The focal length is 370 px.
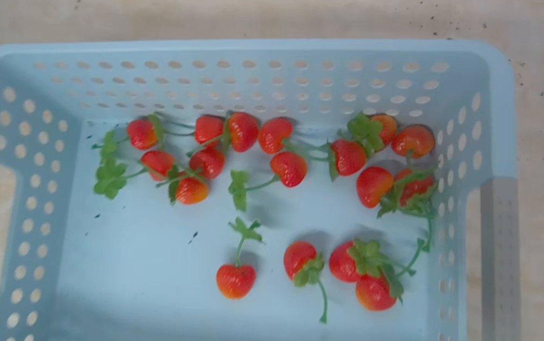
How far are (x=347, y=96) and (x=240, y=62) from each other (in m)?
0.070

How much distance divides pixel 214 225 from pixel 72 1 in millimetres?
231

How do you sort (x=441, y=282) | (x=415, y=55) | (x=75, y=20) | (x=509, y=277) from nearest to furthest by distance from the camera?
1. (x=509, y=277)
2. (x=415, y=55)
3. (x=441, y=282)
4. (x=75, y=20)

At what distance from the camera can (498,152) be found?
0.566ft

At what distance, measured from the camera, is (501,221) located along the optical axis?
16.4 cm

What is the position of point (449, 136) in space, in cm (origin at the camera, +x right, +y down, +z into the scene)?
(10.9, -1.9, 23.2)

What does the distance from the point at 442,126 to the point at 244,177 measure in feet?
0.442

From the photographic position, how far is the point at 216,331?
0.803ft

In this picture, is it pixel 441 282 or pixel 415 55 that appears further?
pixel 441 282

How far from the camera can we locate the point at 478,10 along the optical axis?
0.932 feet

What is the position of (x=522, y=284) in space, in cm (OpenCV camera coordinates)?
(16.0, 6.9, 23.3)

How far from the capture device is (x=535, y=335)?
0.225 metres

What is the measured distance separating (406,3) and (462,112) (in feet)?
0.385

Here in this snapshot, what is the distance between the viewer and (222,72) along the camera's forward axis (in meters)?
0.228

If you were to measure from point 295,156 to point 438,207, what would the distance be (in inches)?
3.86

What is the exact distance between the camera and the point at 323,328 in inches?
9.29

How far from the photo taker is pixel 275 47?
206 millimetres

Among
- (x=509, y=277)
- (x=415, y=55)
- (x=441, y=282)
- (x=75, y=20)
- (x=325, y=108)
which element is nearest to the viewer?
(x=509, y=277)

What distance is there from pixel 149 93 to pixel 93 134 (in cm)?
7.2

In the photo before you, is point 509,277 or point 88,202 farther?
point 88,202

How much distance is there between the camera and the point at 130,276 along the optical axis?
0.859ft

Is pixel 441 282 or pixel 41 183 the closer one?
pixel 441 282

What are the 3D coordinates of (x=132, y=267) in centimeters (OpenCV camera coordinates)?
(-10.3, 6.7, 26.3)
